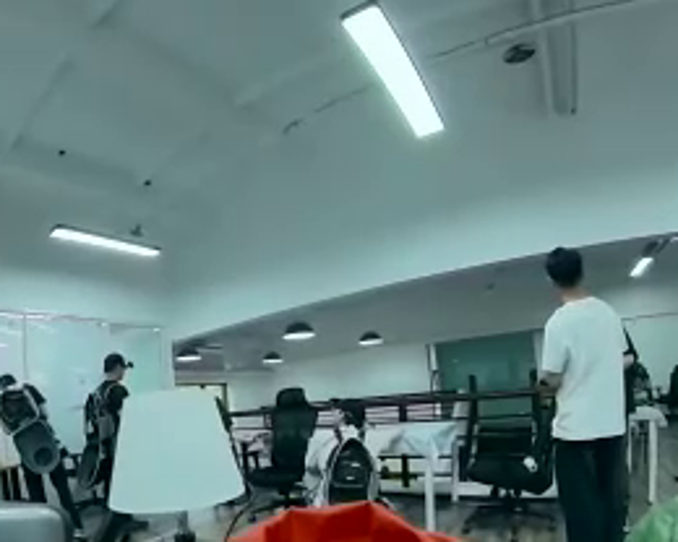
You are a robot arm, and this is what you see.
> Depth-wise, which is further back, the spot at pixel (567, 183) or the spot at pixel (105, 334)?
The spot at pixel (105, 334)
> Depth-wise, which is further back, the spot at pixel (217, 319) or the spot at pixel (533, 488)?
The spot at pixel (217, 319)
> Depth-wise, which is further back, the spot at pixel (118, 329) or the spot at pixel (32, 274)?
The spot at pixel (118, 329)
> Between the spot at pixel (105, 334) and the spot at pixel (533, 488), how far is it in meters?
4.96 m
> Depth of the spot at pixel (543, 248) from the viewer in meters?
3.58 m
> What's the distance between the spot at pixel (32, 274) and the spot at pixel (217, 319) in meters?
2.43 m
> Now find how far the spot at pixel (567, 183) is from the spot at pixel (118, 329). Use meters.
5.29 m
